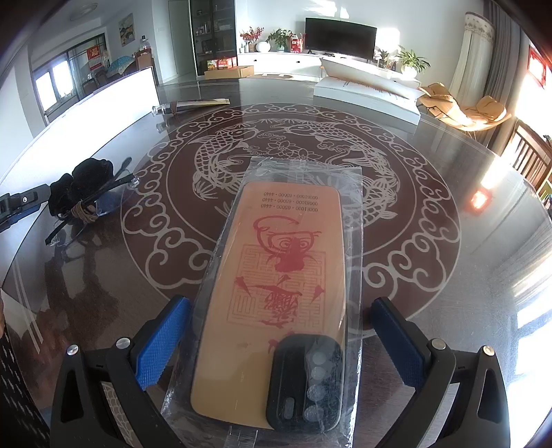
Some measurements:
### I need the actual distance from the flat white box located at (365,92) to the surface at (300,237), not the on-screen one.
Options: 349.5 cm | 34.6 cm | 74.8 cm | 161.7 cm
34.6 cm

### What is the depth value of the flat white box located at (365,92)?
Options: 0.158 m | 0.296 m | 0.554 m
0.296 m

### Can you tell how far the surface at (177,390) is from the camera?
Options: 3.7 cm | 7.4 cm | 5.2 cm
7.4 cm

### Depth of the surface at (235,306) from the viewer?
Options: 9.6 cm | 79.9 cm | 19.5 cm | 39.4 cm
9.6 cm

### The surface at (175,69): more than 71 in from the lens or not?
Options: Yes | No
Yes

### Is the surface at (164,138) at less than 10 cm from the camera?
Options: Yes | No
No

